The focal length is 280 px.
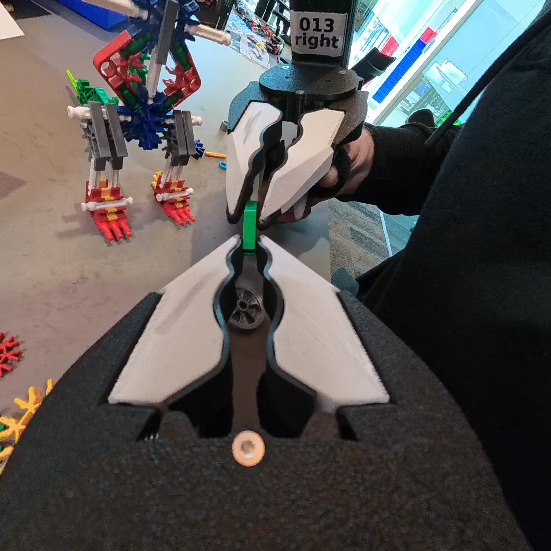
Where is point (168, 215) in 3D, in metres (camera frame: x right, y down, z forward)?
(-0.090, -0.050, 0.224)

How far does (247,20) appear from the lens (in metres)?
1.84

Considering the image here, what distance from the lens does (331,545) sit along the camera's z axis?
0.140 feet

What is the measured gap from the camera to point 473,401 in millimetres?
167

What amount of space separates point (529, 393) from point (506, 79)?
19.5cm

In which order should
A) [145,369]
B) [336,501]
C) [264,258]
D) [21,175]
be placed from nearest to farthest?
[336,501], [145,369], [264,258], [21,175]

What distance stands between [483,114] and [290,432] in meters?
0.25

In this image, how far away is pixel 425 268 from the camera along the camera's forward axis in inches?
7.97

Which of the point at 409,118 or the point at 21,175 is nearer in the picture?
the point at 21,175

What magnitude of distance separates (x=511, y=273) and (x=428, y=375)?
0.12 metres

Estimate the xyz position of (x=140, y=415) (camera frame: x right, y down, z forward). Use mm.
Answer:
(-29, 30, 59)

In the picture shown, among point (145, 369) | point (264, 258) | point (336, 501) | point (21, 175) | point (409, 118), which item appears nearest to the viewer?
point (336, 501)

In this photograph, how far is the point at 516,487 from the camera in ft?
0.49

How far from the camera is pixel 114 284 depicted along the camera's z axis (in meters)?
0.17

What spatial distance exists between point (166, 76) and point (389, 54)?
5436 millimetres

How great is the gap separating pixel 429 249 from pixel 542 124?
0.09 m

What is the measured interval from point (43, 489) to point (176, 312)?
4.7 cm

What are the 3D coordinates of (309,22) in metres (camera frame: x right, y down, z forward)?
(0.022, -0.174, 0.192)

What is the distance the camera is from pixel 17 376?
0.13m

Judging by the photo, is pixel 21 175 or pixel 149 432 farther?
pixel 21 175

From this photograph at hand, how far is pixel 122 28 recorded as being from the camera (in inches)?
13.56

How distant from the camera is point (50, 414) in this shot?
0.188ft
